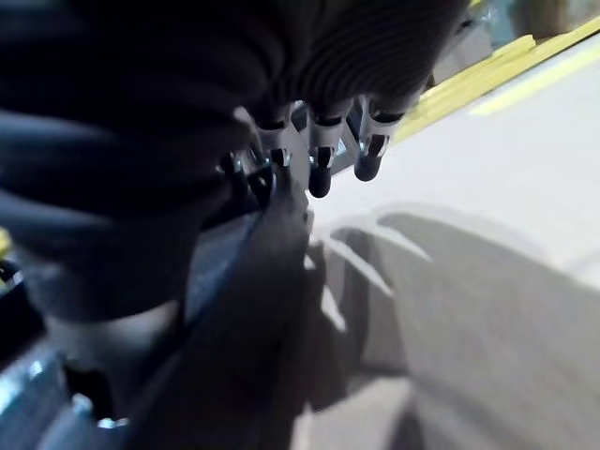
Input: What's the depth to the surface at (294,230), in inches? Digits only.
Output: 6.7
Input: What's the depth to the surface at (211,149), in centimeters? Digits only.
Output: 6.6
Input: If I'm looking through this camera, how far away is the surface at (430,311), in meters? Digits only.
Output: 0.118
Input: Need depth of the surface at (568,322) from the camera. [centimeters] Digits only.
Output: 8.9
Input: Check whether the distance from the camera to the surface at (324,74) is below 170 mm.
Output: yes
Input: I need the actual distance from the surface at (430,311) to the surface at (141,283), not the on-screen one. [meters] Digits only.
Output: 0.106
